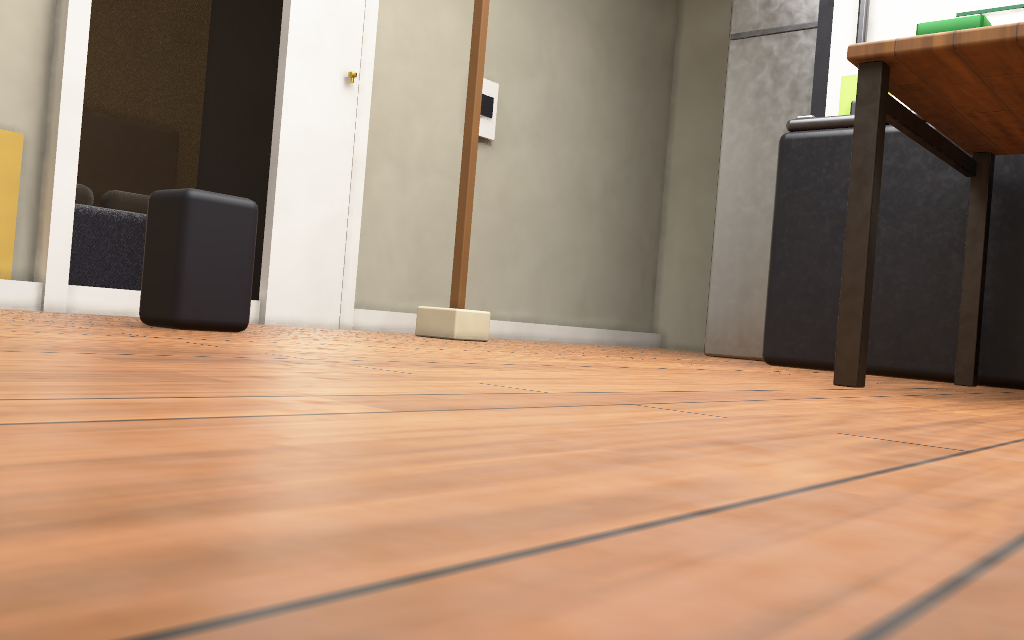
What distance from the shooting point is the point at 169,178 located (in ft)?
15.688

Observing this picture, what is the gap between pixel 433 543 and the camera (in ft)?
1.102

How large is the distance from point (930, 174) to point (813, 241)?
17.95 inches

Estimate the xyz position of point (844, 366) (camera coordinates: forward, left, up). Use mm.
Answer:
(2076, -753, -105)

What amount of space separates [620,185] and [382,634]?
538.4 centimetres

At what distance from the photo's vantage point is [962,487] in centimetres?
59.5

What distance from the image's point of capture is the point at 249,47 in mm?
5238

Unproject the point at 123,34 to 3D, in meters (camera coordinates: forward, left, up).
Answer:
(4.619, 1.958, 1.439)

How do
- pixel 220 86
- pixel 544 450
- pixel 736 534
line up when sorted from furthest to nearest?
1. pixel 220 86
2. pixel 544 450
3. pixel 736 534

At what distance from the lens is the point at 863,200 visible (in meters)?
2.069

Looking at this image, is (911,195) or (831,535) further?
(911,195)

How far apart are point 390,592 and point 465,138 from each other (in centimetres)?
341.2

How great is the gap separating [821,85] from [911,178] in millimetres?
1025

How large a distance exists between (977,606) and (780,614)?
0.262 ft

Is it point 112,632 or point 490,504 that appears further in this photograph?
point 490,504

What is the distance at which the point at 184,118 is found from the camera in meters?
4.902

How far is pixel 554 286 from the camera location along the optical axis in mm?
5059

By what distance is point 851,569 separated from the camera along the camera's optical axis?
1.141 feet

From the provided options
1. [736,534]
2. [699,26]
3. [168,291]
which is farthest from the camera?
[699,26]

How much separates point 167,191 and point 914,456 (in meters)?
1.992

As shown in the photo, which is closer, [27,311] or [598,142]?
[27,311]

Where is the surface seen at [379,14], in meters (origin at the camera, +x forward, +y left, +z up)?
(3.975, 0.575, 1.325)

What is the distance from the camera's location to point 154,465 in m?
0.444
